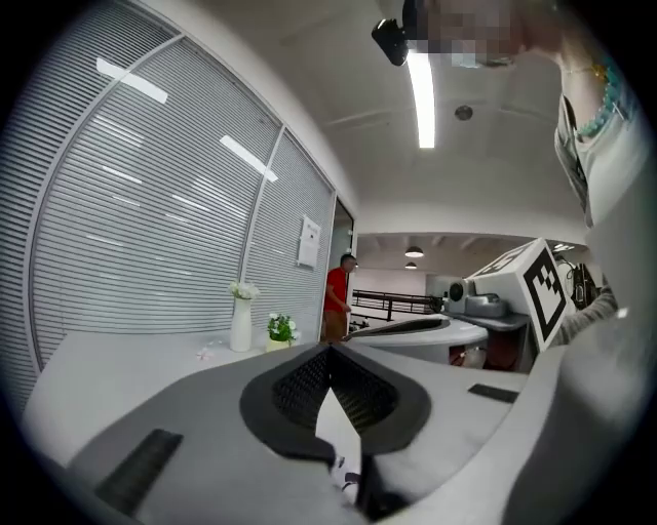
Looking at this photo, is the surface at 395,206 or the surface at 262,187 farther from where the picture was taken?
The surface at 395,206.

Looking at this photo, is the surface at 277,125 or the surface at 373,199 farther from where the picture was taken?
The surface at 373,199.

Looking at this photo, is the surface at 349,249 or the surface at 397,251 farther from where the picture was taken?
The surface at 397,251.

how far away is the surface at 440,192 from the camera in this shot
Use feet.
8.0 feet.

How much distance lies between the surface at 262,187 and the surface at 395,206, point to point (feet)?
8.5 feet.

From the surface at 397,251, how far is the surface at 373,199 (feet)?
7.5 feet.

